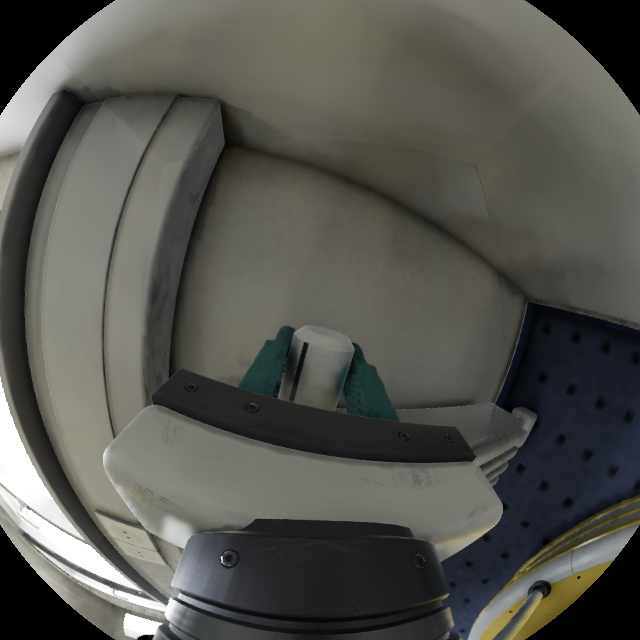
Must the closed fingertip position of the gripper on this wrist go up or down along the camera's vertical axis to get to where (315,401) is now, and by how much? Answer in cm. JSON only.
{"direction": "down", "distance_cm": 2.8}

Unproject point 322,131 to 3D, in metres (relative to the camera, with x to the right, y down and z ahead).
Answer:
(0.002, -0.152, 0.141)

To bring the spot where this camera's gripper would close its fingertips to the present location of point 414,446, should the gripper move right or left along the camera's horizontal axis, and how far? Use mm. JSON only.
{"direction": "right", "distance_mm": 32}

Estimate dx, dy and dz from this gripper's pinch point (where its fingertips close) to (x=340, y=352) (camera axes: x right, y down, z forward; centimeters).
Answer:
(1.4, -0.4, -5.0)

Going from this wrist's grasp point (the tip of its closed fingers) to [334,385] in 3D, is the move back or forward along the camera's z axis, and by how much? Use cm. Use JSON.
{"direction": "back", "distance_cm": 4.5}

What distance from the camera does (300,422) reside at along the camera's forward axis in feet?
0.208

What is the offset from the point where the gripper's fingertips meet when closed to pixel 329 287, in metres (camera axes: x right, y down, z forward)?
(0.012, -0.057, 0.056)

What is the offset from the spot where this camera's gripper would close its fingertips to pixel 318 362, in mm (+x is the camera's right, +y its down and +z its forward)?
(1, 2, -52)

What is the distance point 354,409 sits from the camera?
0.114m

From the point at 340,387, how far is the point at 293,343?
42mm

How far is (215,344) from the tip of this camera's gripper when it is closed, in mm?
110

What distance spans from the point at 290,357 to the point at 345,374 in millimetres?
37

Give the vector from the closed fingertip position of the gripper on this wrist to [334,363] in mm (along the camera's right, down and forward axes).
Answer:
(10, 3, -50)

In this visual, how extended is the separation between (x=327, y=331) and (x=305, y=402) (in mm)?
49

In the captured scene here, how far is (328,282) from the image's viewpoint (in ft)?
0.783

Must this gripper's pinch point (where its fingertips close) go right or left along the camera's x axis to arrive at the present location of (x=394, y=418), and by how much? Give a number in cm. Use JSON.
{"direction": "right", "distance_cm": 3.5}

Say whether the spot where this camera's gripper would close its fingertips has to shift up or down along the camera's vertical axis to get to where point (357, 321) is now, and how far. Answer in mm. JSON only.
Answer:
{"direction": "up", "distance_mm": 21}

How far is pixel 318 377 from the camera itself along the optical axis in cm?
13.4

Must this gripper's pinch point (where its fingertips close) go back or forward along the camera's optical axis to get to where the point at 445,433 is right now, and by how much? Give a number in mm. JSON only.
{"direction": "back", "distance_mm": 113}

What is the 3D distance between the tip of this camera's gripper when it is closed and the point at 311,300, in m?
0.069
